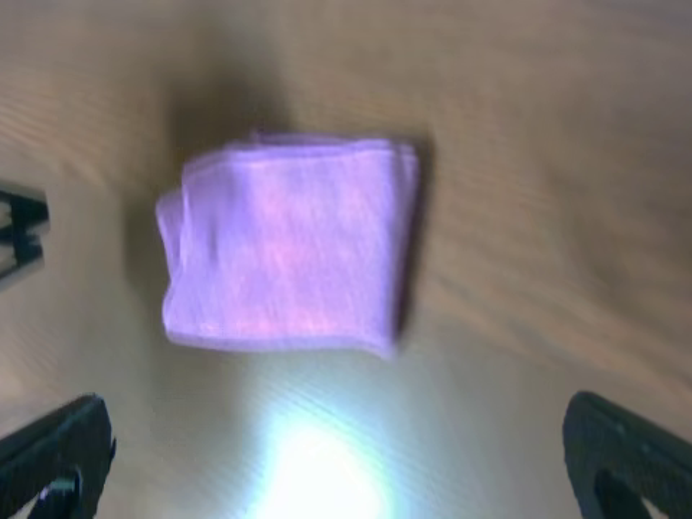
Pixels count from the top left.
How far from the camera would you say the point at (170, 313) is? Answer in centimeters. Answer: 29.3 centimetres
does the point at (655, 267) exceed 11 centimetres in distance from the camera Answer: Yes
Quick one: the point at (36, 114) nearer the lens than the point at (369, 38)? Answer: No
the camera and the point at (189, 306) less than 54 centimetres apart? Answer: Yes
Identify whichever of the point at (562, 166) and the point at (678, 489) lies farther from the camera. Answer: The point at (562, 166)
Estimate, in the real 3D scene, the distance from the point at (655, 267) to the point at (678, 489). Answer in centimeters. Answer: 21.7 centimetres
